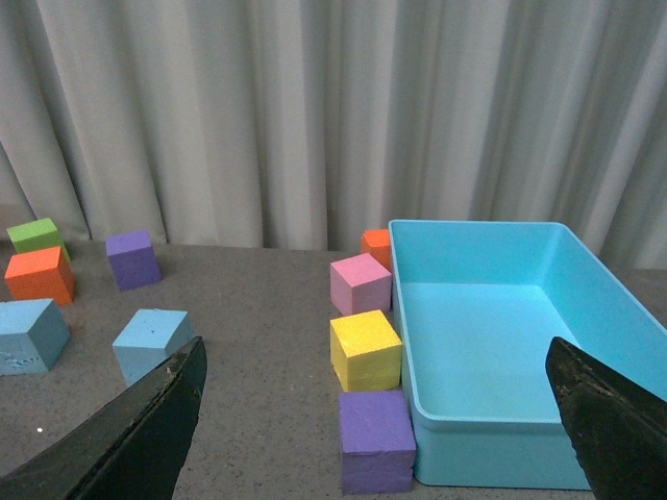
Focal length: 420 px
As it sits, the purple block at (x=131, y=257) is six centimetres tall.
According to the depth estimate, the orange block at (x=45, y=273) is fifty-five centimetres from the camera.
